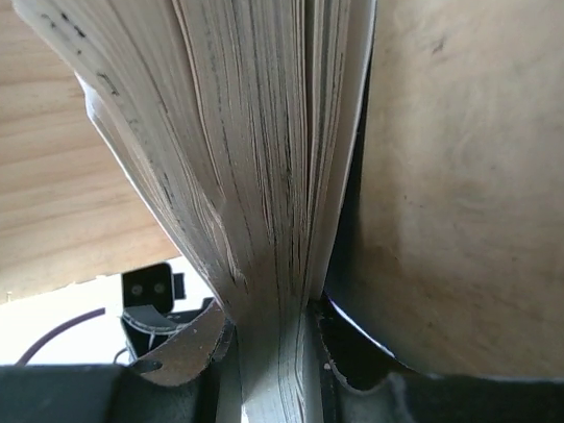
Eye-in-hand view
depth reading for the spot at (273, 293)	10 cm
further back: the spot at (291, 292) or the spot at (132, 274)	the spot at (132, 274)
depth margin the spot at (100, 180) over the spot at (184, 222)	16 cm
